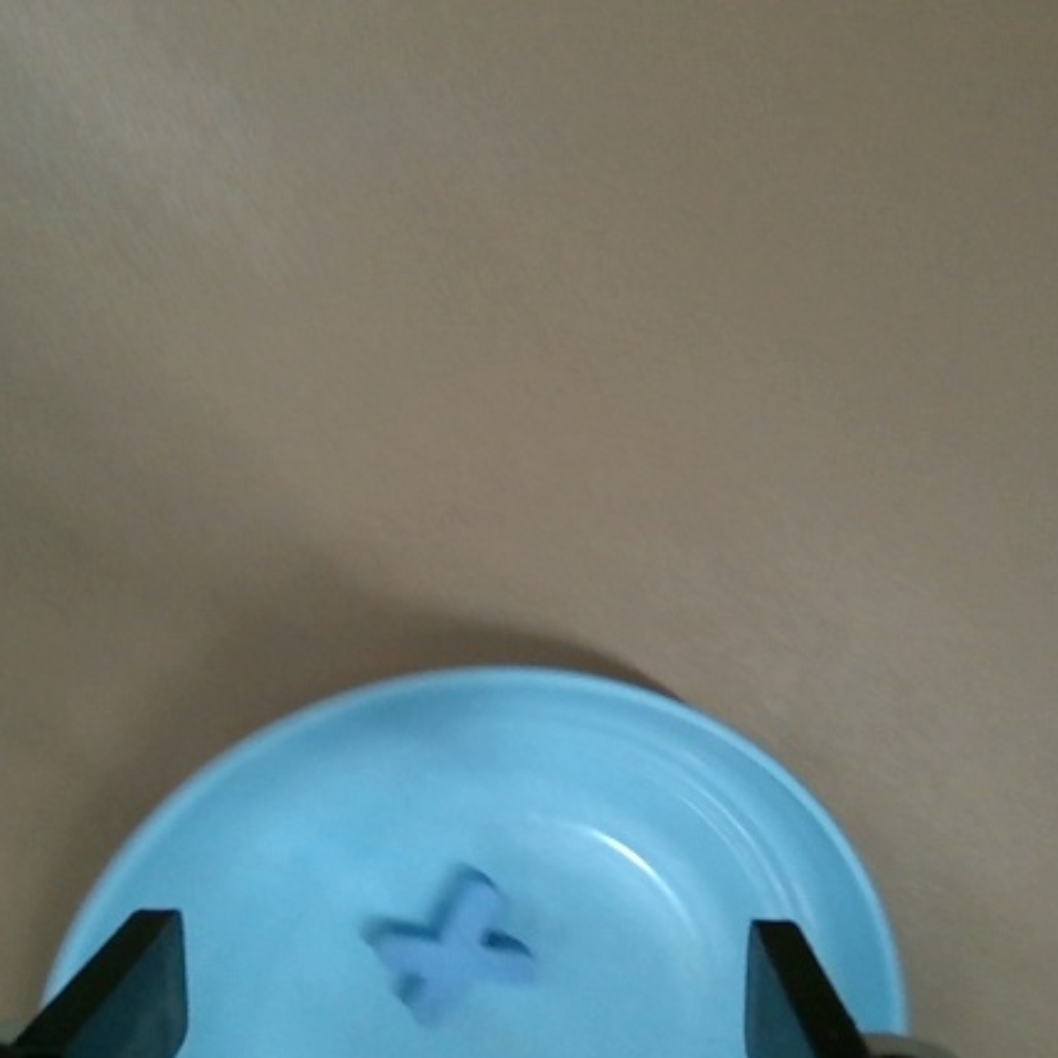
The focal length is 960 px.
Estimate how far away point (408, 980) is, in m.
0.227
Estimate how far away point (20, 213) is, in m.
0.200
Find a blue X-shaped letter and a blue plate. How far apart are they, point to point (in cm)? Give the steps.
Blue X-shaped letter: at (452, 938), depth ~ 22.2 cm
Blue plate: at (644, 817), depth ~ 22.9 cm
Offset in the image plane ~ 5.3 cm
Depth offset = 22.9 - 22.2 = 0.7 cm
Total distance = sqrt(offset in the image plane**2 + depth offset**2) = sqrt(5.3**2 + 0.7**2) = 5.3 cm
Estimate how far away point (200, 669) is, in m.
0.218
